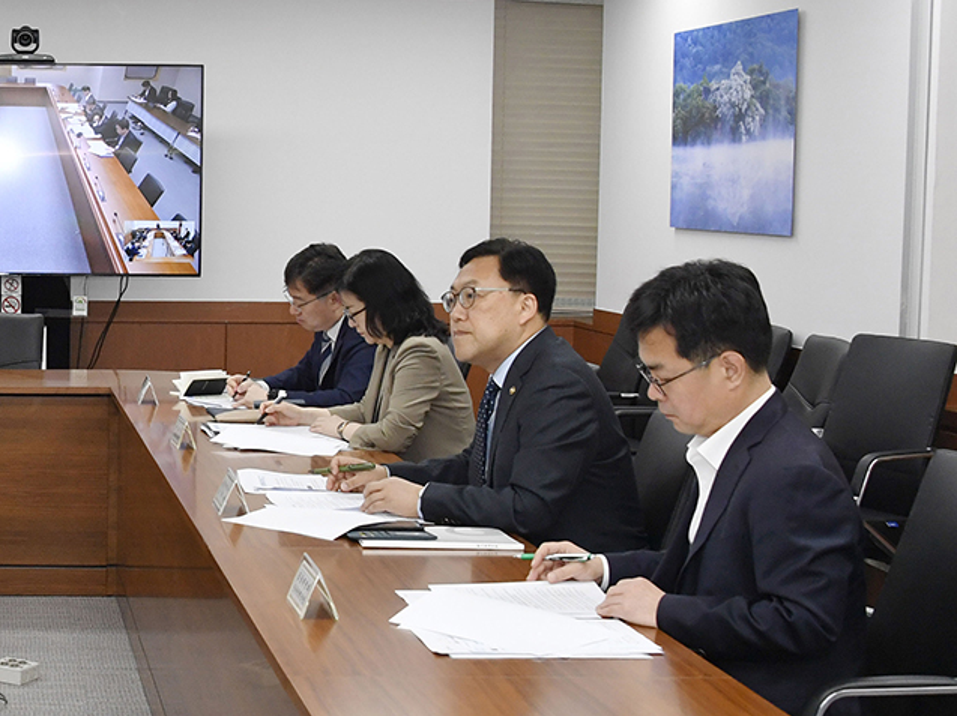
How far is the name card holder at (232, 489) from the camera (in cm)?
276.5
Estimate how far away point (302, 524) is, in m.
2.650
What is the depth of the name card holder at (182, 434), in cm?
366.8
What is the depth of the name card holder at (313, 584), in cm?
199.0
